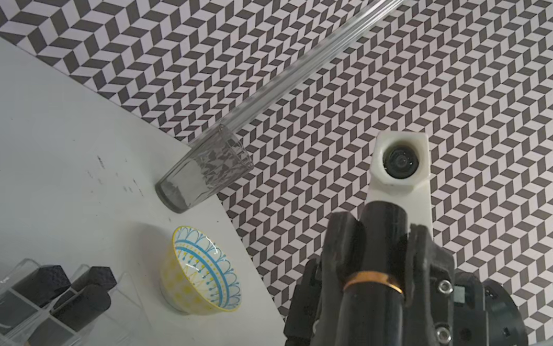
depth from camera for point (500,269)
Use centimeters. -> 61.5cm.
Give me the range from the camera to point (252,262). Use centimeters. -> 81.8cm.
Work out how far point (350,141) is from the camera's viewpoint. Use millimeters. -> 792mm.
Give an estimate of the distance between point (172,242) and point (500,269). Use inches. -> 23.3in.
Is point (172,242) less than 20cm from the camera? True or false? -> False.
